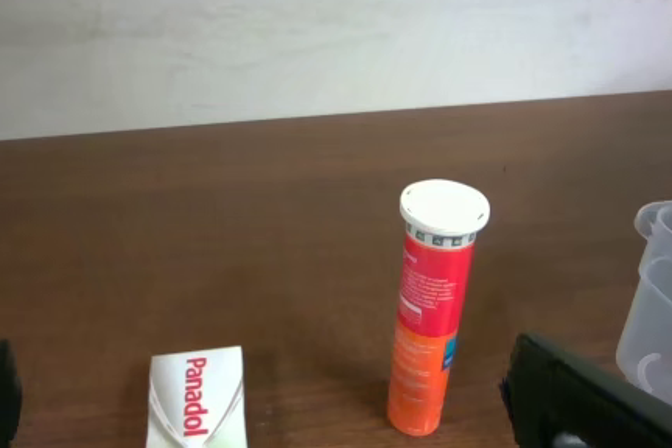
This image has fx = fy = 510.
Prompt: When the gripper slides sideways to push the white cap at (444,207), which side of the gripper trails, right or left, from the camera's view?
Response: left

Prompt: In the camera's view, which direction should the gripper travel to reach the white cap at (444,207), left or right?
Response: right

